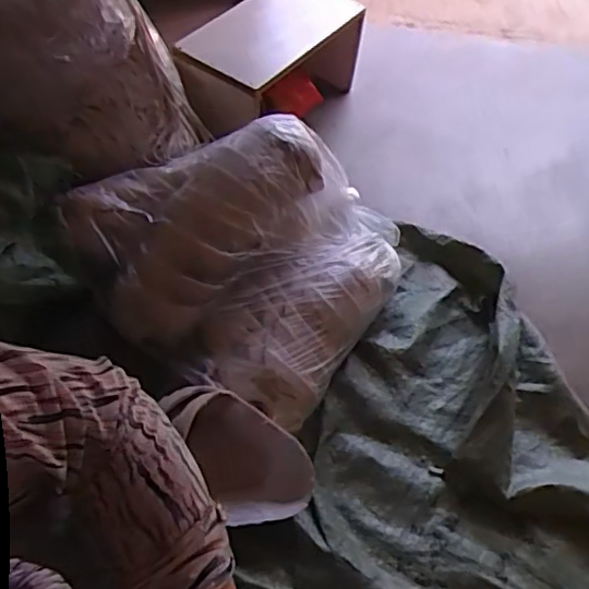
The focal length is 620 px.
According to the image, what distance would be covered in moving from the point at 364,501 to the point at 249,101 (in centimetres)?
77.0

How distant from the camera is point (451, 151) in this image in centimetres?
142.9

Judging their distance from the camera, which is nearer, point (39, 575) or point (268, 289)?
point (39, 575)

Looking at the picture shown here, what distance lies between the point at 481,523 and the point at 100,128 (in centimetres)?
88.2

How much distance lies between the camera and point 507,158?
4.747 ft

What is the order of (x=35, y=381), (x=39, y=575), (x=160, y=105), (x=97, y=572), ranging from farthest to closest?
(x=160, y=105) > (x=97, y=572) > (x=39, y=575) > (x=35, y=381)

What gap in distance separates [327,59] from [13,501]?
4.472 ft

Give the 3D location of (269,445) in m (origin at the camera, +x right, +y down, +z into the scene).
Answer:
(-0.035, 0.216, 0.890)

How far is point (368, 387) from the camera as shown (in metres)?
1.04

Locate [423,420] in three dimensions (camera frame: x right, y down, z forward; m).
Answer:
(0.213, 0.207, 1.024)

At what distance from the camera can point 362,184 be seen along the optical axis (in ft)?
4.43

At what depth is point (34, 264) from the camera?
0.94 m

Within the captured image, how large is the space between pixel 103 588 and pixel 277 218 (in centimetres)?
61.1

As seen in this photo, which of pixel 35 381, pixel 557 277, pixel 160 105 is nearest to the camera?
pixel 35 381

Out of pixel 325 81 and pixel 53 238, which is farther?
pixel 325 81

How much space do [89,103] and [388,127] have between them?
2.311 feet

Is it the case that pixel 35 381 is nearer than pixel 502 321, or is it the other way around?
pixel 35 381

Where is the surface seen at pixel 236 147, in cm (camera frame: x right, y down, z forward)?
(-9.9, -24.8, 105.2)

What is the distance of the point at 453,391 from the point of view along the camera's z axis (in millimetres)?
1073

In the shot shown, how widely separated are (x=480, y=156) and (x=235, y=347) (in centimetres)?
80.6

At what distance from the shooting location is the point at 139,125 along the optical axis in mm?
1077

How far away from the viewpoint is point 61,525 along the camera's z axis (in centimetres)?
86.0

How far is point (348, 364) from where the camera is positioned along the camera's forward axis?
3.416ft
